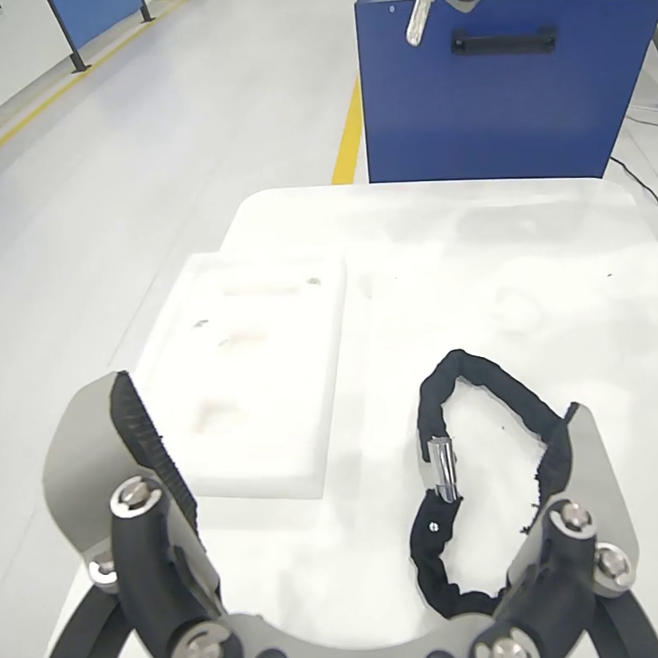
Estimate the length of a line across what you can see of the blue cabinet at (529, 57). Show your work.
Physical size ~ 40.1 cm
Endpoints: (359, 62), (645, 55)
Apparent size = sqrt((645 - 359)**2 + (62 - 55)**2) = 286 px
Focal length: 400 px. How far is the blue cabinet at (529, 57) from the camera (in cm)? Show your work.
Depth = focal length * physical size / apparent size = 400 * 40.1 / 286 = 56.1 cm
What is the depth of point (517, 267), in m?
0.501
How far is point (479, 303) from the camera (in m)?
0.471
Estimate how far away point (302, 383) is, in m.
0.379
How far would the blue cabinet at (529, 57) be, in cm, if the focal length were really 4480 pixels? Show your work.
Depth = focal length * physical size / apparent size = 4480 * 40.1 / 286 = 628.1 cm
